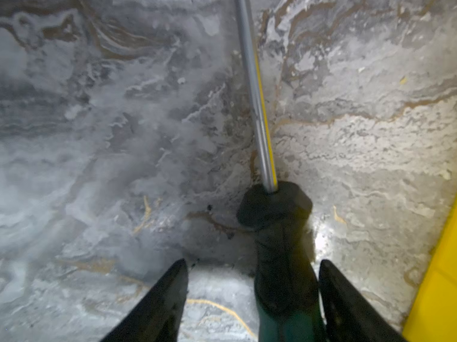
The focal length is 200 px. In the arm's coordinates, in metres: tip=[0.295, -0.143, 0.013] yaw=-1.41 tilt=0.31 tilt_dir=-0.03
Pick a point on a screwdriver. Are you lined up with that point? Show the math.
Screwdriver: at (284, 323)
Spot straight below the gripper: (254, 277)
Gap right in the image ≈ 0.009 m
Gap up in the image ≈ 0.001 m
Image right, in the arm's axes = (cos(yaw), sin(yaw)) = (cos(-1.41), sin(-1.41)) = (0.160, -0.987)
Image up, in the arm's axes = (-sin(yaw), cos(yaw)) = (0.987, 0.160)
Move = gap right × image right + gap up × image up = 0.009 × (0.160, -0.987) + 0.001 × (0.987, 0.160) = (0.002, -0.009) m
Goal = tip + move = (0.295, -0.143) + (0.002, -0.009) = (0.297, -0.152) m
Length of the move = √(0.002² + (-0.009)²) = 0.009 m
Lined up (within 0.02 m)? 0.009 < 0.02, so yes
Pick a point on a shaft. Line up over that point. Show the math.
Shaft: at (266, 179)
Spot straight below the gripper: (254, 277)
Gap right in the image ≈ 0.004 m
Gap up in the image ≈ 0.045 m
Image right, in the arm's axes = (cos(yaw), sin(yaw)) = (cos(-1.41), sin(-1.41)) = (0.160, -0.987)
Image up, in the arm's axes = (-sin(yaw), cos(yaw)) = (0.987, 0.160)
Move = gap right × image right + gap up × image up = 0.004 × (0.160, -0.987) + 0.045 × (0.987, 0.160) = (0.045, 0.003) m
Goal = tip + move = (0.295, -0.143) + (0.045, 0.003) = (0.340, -0.140) m
Length of the move = √(0.045² + 0.003²) = 0.045 m
Lined up already (within 0.02 m)? 0.045 ≥ 0.02, so no
